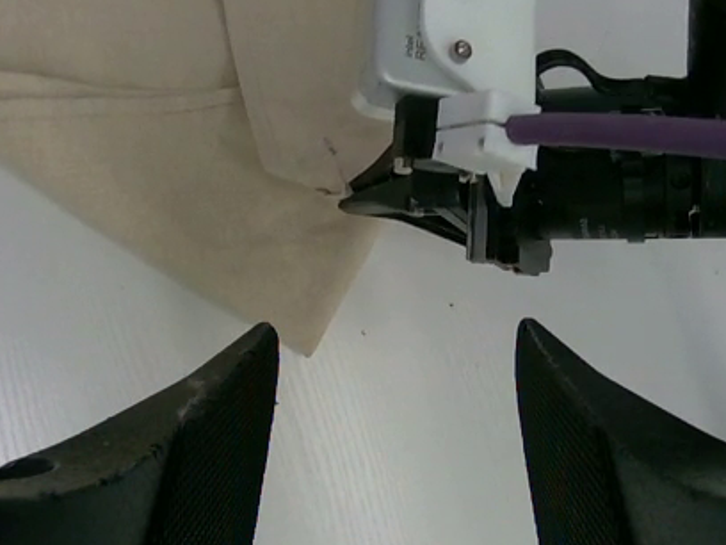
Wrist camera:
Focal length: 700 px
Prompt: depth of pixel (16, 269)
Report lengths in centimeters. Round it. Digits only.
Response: 37

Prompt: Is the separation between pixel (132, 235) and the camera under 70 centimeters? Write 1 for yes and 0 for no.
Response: 1

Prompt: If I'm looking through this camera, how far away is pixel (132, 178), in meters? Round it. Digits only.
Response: 0.39

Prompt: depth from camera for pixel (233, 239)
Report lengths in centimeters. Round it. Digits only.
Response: 41

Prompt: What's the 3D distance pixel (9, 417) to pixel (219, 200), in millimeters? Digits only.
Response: 156

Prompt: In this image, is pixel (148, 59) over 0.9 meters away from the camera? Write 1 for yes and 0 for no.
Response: 0

